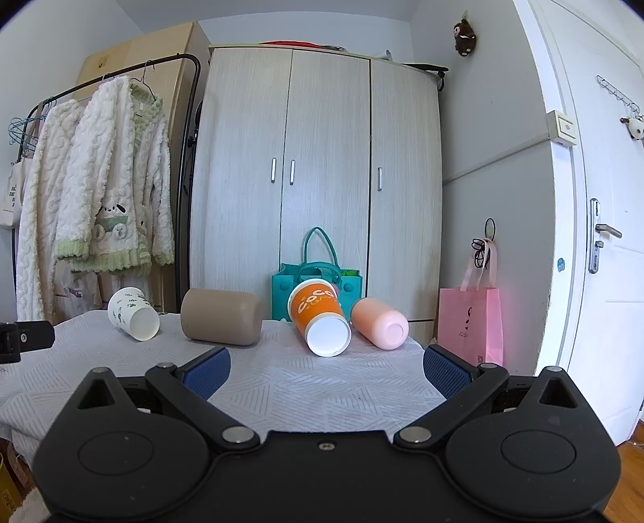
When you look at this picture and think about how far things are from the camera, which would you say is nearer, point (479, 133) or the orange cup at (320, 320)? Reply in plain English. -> The nearer one is the orange cup at (320, 320).
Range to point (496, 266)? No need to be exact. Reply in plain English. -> Depth: 894 mm.
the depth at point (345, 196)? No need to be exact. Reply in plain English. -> Looks like 1170 mm.
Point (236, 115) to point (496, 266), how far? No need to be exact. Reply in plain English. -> The distance is about 1129 mm.
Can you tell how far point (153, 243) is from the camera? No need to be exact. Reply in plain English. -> The camera is 994 mm from point (153, 243).
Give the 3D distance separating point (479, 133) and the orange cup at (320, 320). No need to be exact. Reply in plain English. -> Around 1045 mm.
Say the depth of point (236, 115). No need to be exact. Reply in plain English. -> 1041 mm from the camera.
